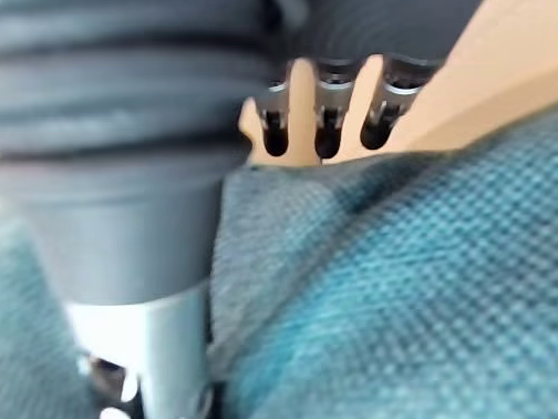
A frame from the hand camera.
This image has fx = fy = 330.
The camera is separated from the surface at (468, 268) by 85 mm.
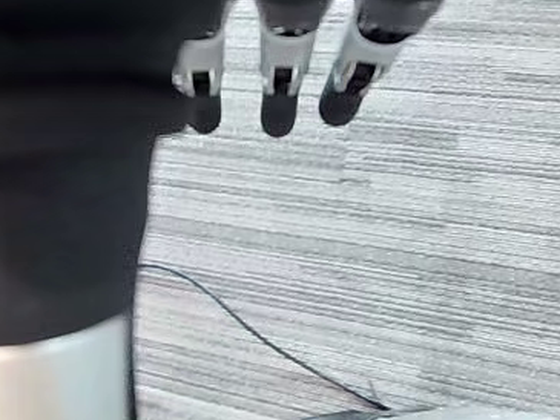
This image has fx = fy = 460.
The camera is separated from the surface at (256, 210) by 619 mm.
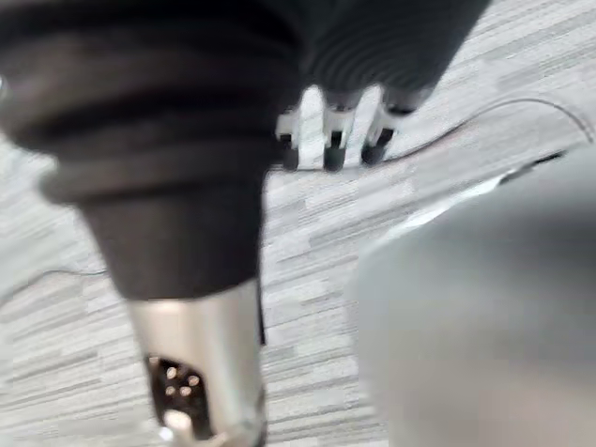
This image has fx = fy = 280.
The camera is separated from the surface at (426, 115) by 608 mm.
